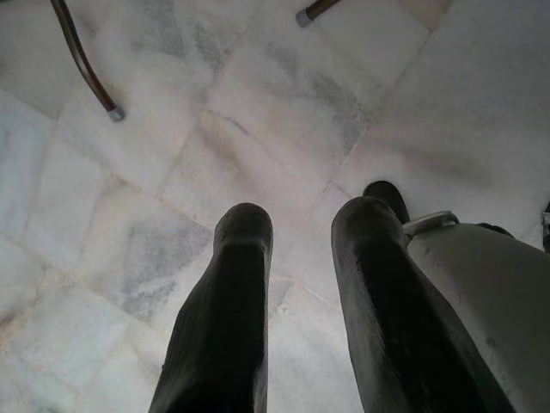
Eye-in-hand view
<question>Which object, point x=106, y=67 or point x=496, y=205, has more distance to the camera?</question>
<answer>Between point x=106, y=67 and point x=496, y=205, the greater distance from the camera belongs to point x=106, y=67.</answer>
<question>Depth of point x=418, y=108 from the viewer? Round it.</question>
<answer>Seen from the camera, point x=418, y=108 lies at a depth of 56cm.</answer>
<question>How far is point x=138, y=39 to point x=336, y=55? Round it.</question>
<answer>The vector from point x=138, y=39 to point x=336, y=55 has a length of 36cm.</answer>
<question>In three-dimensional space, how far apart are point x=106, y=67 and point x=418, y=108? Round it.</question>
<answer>In the real scene, point x=106, y=67 and point x=418, y=108 are separated by 56cm, point to point.</answer>
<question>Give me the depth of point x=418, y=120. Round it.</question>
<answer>Looking through the camera, point x=418, y=120 is about 56cm away.</answer>
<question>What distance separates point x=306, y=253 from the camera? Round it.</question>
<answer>Measured from the camera, point x=306, y=253 is 62cm away.</answer>
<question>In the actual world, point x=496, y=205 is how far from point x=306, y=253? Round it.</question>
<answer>Going straight from point x=496, y=205 to point x=306, y=253 covers 32cm.</answer>
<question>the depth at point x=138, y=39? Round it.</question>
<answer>The range from the camera to point x=138, y=39 is 63cm.</answer>
